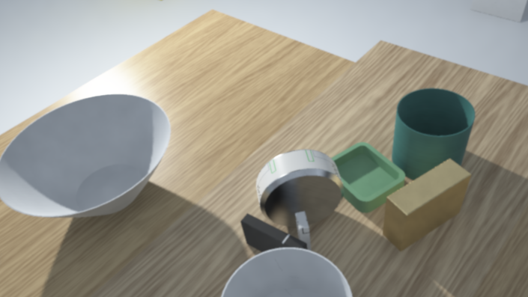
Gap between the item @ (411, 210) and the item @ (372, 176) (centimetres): 2.9
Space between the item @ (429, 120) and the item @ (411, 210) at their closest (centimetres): 2.1
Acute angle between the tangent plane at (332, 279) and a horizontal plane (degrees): 85
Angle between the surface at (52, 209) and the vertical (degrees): 39
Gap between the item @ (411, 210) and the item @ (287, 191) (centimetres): 4.4
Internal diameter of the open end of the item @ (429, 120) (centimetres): 7.6
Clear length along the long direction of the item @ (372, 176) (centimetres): 6.4
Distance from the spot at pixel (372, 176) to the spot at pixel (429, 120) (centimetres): 10.0
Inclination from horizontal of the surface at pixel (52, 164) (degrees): 51
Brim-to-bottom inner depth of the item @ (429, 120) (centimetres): 6.6
